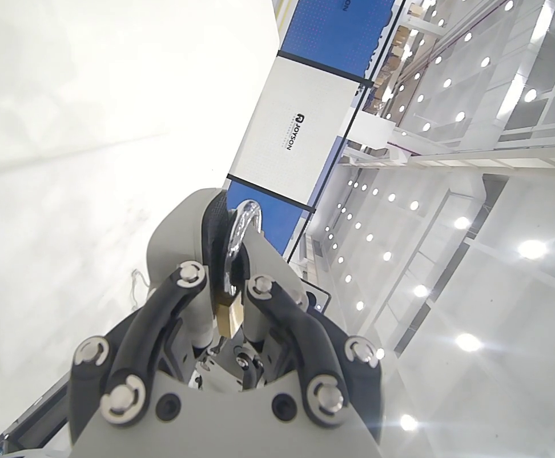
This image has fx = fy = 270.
1. I need to know: is the point at column 38, row 245 over 0.3 metres from the camera? True or false?
False.
2. What's the distance to the point at column 510, row 368 from the camera position, in meters? Roughly is fine.
About 5.9 metres.
3. Is the point at column 3, row 306 more distant from the camera than 0.086 metres? True or false?
True.
4. Next, the distance between the point at column 385, row 327 and the point at column 340, row 38. (Unit: meters) Roughly is fine.
About 9.1 metres.
